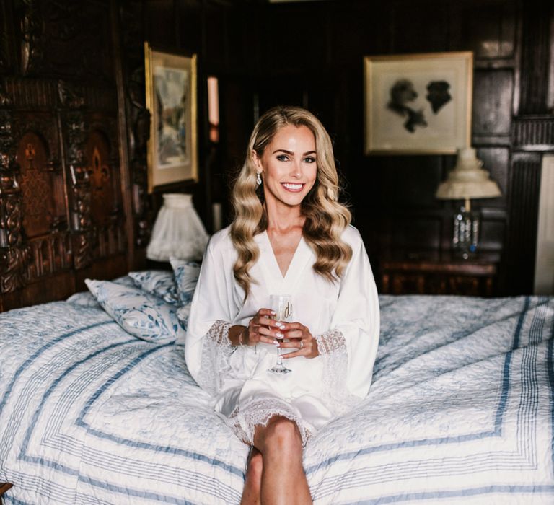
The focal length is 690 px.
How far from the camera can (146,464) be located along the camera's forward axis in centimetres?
228

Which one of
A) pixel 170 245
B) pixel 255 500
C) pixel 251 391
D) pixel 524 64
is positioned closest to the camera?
pixel 255 500

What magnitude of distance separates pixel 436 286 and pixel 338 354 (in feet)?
9.32

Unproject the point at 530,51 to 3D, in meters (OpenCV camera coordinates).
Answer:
(2.08, -1.65, 5.65)

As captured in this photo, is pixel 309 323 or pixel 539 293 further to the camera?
pixel 539 293

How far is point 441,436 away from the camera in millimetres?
2168

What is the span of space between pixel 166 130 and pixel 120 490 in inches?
104

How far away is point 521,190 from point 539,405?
3923 mm

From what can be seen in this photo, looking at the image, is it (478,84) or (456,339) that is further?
(478,84)

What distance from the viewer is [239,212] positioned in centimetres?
277

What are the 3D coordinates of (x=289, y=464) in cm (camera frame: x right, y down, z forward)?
(4, 65, 209)

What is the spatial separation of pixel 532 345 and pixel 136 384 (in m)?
1.65

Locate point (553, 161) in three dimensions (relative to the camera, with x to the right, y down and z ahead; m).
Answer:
(2.30, -0.75, 5.73)

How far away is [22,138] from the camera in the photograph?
308cm

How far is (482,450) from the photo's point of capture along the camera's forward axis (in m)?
2.11

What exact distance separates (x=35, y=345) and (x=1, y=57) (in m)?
1.21

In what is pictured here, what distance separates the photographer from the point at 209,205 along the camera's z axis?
5.23 m

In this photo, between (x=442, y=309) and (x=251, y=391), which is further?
(x=442, y=309)

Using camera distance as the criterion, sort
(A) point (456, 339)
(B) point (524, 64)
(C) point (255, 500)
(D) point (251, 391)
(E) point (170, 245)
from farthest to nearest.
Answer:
(B) point (524, 64), (E) point (170, 245), (A) point (456, 339), (D) point (251, 391), (C) point (255, 500)

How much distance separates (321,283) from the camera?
105 inches

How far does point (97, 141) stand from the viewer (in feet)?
12.2

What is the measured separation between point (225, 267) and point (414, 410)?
92cm

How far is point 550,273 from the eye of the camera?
592 centimetres
